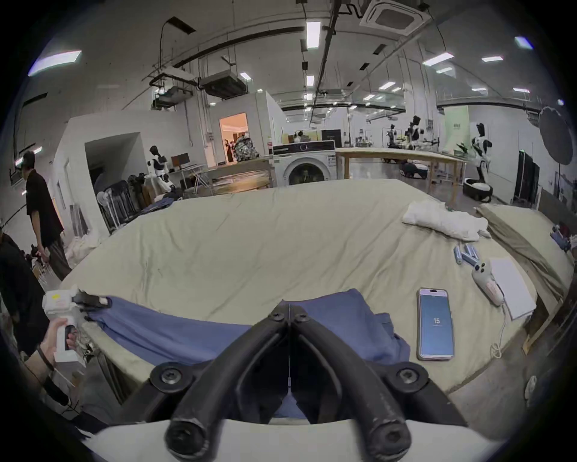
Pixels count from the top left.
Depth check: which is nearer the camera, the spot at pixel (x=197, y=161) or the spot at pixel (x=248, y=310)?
The spot at pixel (x=248, y=310).
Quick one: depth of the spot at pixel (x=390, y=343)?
0.19 meters.
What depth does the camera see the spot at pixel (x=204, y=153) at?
5.49 meters.
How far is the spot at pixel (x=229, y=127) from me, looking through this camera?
5.88 meters.
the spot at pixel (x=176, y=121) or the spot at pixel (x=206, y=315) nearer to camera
The spot at pixel (x=206, y=315).
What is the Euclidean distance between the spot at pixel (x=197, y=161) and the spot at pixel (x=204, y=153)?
0.42 meters.
